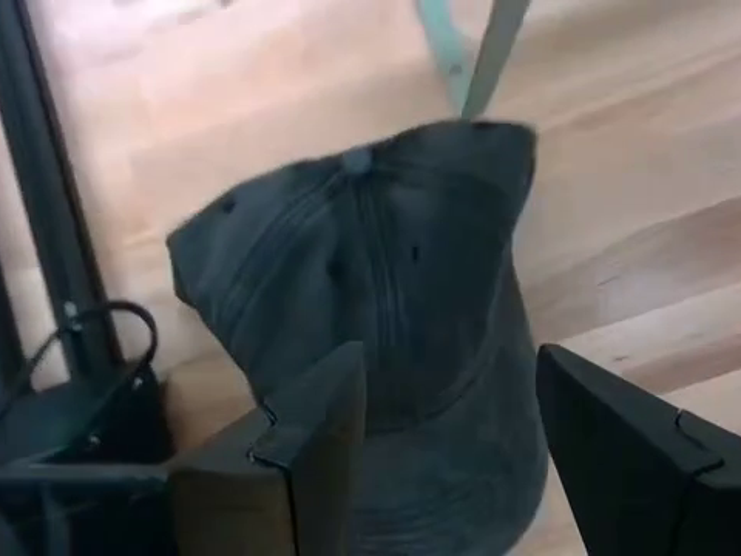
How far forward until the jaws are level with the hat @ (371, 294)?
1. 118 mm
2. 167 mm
1.
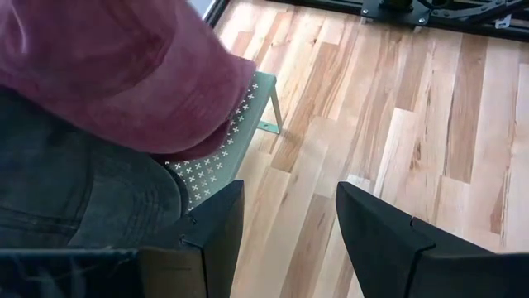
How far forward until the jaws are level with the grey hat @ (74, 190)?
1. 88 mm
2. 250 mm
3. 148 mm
1.
